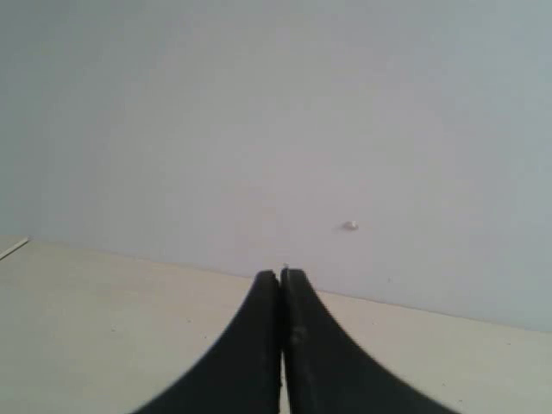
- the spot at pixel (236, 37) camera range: 0.56 m.
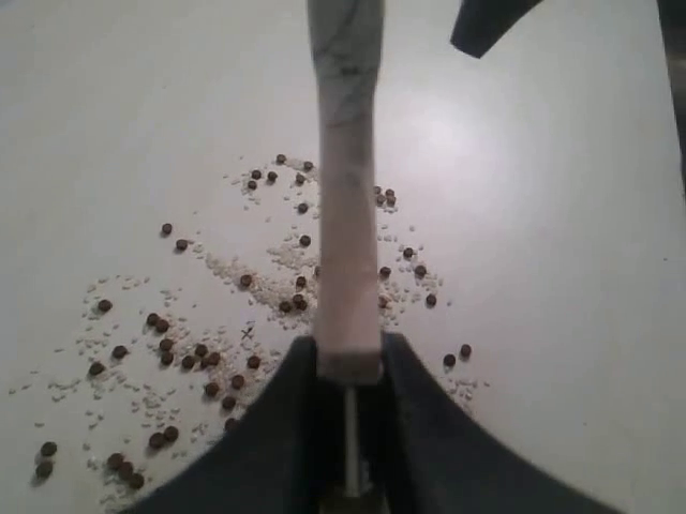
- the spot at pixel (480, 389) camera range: 0.33 m.
